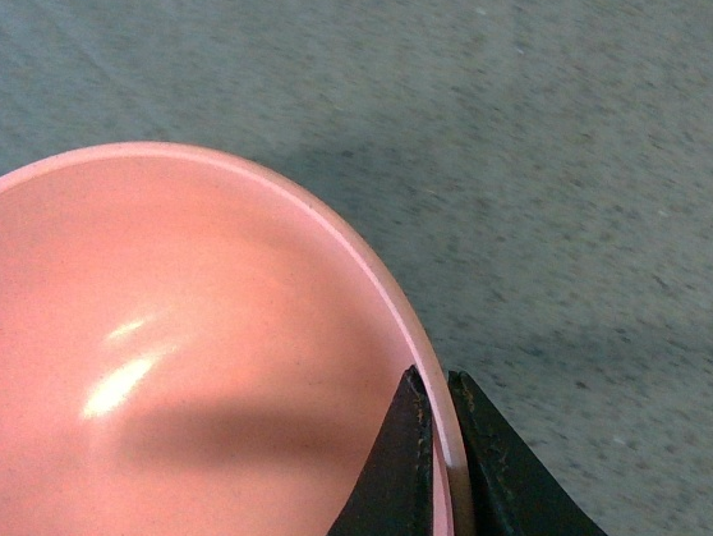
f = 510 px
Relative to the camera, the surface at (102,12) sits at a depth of 34.4 centimetres.
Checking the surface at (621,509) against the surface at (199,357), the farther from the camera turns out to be the surface at (621,509).
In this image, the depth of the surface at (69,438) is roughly 14.1 centimetres.
